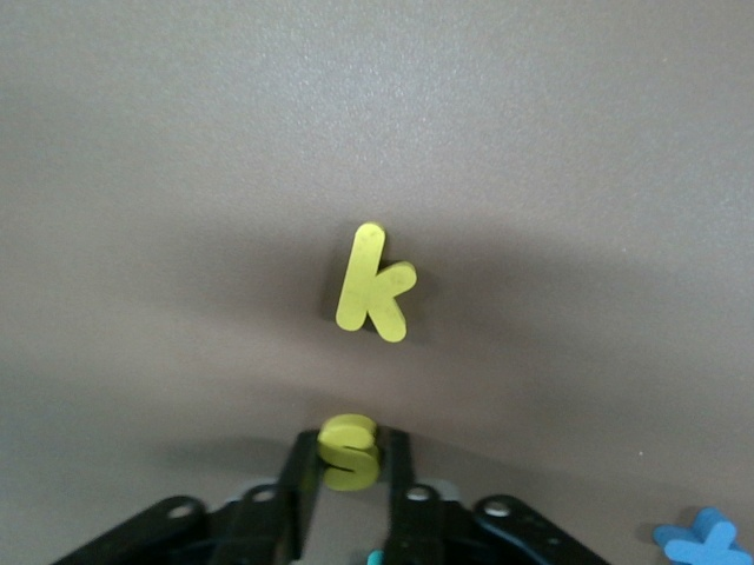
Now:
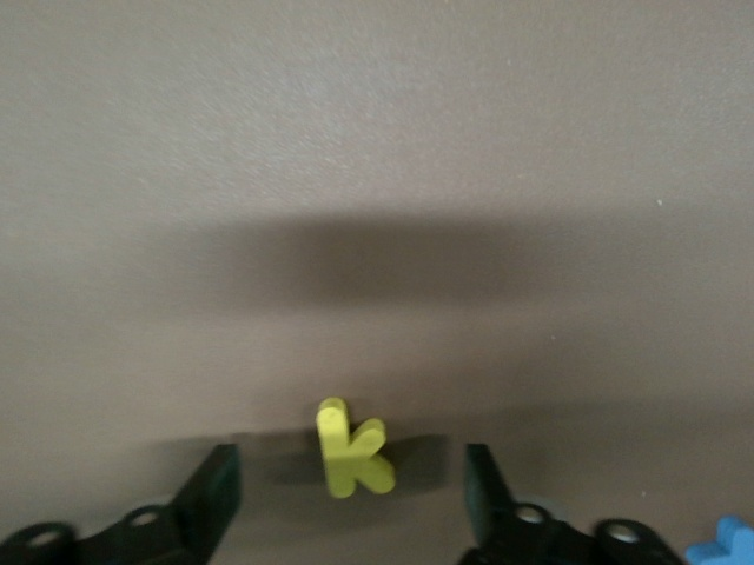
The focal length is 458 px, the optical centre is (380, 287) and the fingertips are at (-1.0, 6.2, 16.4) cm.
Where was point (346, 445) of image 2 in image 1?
[374, 275]
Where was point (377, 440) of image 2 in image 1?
[407, 282]
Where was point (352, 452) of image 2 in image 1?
[379, 284]
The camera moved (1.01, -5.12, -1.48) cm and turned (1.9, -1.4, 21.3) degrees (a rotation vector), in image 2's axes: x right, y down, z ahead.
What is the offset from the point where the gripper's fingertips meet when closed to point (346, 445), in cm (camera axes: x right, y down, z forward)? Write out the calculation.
Same point in image 1: (374, 275)
Lens distortion: small
With the camera's turn undone = (374, 275) rotated by (-1.9, 1.4, -21.3) degrees = (384, 291)
Parallax in y = 291 − 445 = -154 px
Pixels from centre = 291 − 287 = 4 px
Depth = (focal length × move down − pixels from centre × move ahead) / parallax = (458 × (-5.12) − 4 × (-1.48)) / (-154) = (-2344.96 − (-5.92)) / (-154) = -2339.04 / (-154) = 15.2 cm
Right of the camera = (x − centre x) × depth / focal length = (346 − 380) × 15.2 / 458 = -1.1 cm
Down from the camera = (y − centre y) × depth / focal length = (445 − 287) × 15.2 / 458 = 5.2 cm
Offset = (right, down, depth) − fingertips = (-1.1, 5.2, 15.2) − (-1.0, 6.2, 16.4) = (-0.1, -1.0, -1.2) cm
Would the fingertips close on that exact spot? maybe
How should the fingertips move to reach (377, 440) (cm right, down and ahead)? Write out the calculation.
Same point in image 1: (407, 282)
Lens distortion: small
With the camera's turn undone = (407, 282) rotated by (-1.9, 1.4, -21.3) degrees = (417, 285)
Parallax in y = 285 − 440 = -155 px
Pixels from centre = 285 − 287 = -2 px
Depth = (focal length × move down − pixels from centre × move ahead) / parallax = (458 × (-5.12) − (-2) × (-1.48)) / (-155) = (-2344.96 − 2.96) / (-155) = -2347.92 / (-155) = 15.1 cm
Right of the camera = (x − centre x) × depth / focal length = (377 − 380) × 15.1 / 458 = -0.1 cm
Down from the camera = (y − centre y) × depth / focal length = (440 − 287) × 15.1 / 458 = 5.0 cm
Offset = (right, down, depth) − fingertips = (-0.1, 5.0, 15.1) − (-1.0, 6.2, 16.4) = (0.9, -1.2, -1.3) cm
Would the fingertips close on that exact spot? maybe
